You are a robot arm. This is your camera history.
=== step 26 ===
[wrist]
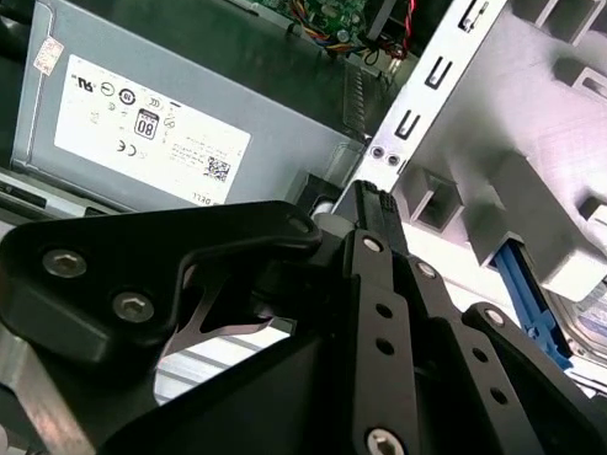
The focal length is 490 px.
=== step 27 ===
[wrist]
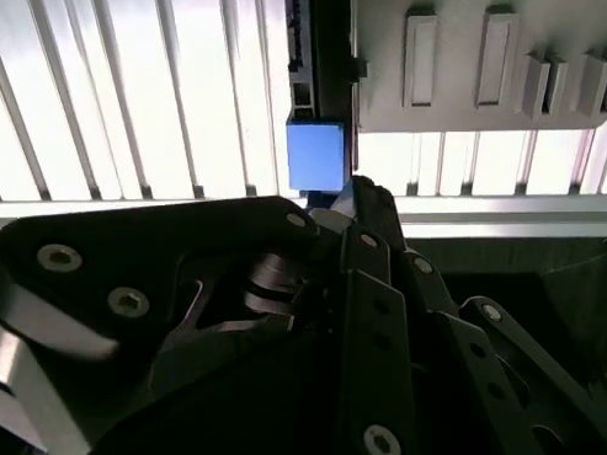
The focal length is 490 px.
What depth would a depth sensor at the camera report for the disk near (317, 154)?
About 7.1 inches
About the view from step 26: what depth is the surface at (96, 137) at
About 8.5 inches
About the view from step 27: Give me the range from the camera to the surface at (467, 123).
About 12.6 inches
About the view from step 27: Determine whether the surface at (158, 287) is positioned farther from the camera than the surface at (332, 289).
Nope
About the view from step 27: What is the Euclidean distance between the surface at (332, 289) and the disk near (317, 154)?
About 3.4 inches
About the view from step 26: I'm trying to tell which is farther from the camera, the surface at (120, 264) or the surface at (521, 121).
The surface at (521, 121)
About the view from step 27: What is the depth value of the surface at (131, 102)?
About 13.5 inches
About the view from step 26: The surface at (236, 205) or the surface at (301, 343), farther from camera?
The surface at (236, 205)
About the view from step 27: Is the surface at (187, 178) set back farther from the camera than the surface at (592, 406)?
Yep
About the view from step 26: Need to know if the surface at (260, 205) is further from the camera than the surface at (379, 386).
Yep
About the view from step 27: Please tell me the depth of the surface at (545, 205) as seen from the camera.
About 14.0 inches
